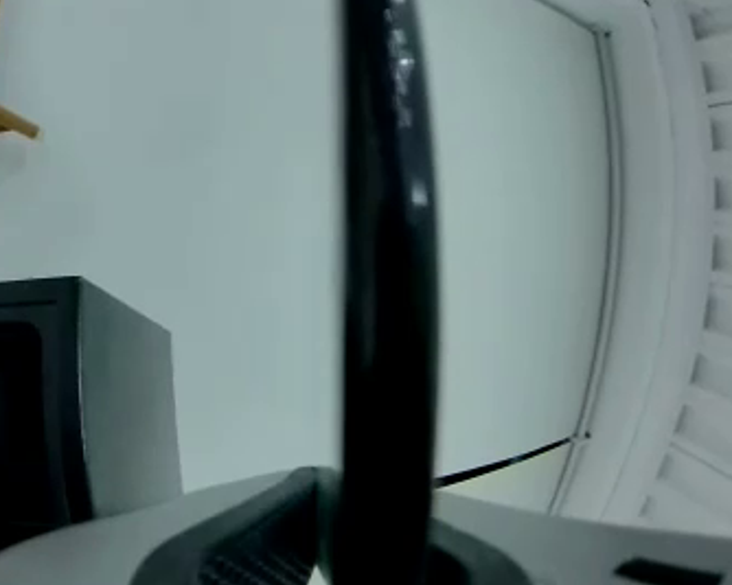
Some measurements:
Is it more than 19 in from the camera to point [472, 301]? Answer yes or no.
Yes
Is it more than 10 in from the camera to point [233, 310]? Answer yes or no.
Yes
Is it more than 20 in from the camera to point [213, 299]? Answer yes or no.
Yes
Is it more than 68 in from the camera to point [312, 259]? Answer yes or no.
No
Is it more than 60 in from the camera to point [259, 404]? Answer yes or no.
No
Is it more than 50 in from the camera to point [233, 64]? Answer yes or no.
No
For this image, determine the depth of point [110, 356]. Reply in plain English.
The camera depth at point [110, 356] is 10 in.
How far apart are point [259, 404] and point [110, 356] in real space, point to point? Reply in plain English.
The segment joining point [259, 404] and point [110, 356] has a length of 24 in.
